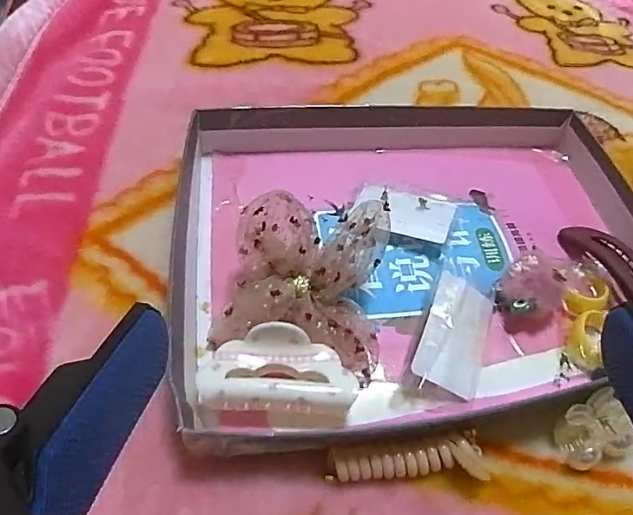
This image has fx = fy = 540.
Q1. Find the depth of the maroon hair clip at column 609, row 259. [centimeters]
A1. roughly 31.2 cm

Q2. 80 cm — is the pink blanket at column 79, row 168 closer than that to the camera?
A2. yep

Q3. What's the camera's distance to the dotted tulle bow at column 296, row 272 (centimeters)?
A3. roughly 29.2 cm

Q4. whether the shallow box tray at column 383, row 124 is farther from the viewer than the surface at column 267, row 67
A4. nope

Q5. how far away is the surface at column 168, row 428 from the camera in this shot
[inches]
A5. roughly 10.2 in

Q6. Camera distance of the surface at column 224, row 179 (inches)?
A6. roughly 14.4 in

